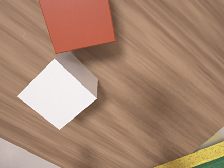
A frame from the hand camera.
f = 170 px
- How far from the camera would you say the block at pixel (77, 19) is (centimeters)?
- I'd estimate 11.2 cm.
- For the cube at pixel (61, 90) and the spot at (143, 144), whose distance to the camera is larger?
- The more distant is the spot at (143, 144).
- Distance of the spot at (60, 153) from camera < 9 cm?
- No.
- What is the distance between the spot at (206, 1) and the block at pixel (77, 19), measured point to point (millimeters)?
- It comes to 115 mm.
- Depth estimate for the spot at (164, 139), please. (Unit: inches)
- Depth: 8.2 in.
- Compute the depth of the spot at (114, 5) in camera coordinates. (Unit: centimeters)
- The camera is 14.9 cm from the spot at (114, 5).
